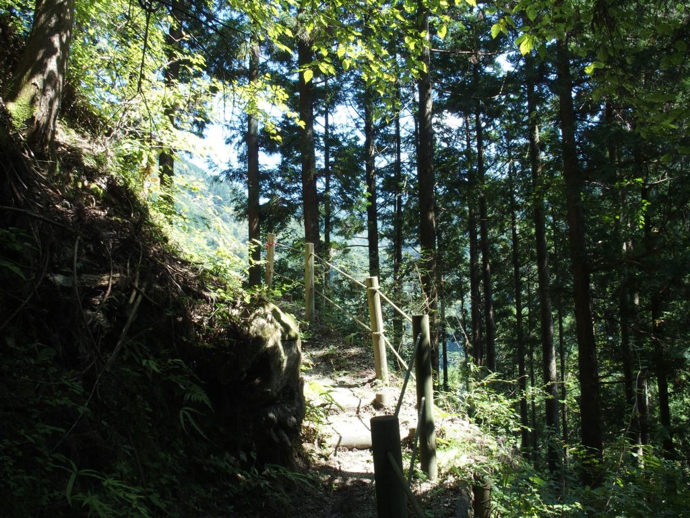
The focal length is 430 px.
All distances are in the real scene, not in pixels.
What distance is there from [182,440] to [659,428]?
561 cm

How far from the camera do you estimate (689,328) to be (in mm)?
8844

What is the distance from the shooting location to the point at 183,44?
39.9 ft

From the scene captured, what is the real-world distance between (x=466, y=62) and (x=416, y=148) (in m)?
4.57

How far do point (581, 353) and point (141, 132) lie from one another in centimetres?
891

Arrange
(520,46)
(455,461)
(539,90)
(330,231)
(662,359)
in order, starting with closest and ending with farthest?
(520,46) < (455,461) < (662,359) < (539,90) < (330,231)

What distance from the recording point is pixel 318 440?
4723 mm

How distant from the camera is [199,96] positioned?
5.77m

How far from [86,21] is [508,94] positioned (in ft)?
41.7

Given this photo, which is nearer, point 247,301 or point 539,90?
point 247,301

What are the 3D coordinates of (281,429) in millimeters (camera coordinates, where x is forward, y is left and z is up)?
(4023, 586, -1588)

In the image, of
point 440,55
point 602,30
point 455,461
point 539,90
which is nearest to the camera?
point 602,30

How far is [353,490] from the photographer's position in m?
4.09

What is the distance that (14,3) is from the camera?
430 cm

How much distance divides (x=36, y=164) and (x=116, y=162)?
3.15 ft

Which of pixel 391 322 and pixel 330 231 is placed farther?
pixel 330 231

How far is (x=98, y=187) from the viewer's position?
153 inches

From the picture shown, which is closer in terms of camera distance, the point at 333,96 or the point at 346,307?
the point at 346,307

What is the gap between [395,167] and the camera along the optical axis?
20.4 meters

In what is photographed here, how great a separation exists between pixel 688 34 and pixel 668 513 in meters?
4.01

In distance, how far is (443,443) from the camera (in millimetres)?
4645

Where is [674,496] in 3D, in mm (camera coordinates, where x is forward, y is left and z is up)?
(3910, -2980, -2140)

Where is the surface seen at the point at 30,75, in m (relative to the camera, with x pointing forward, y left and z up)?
(3.43, 2.49, 1.45)
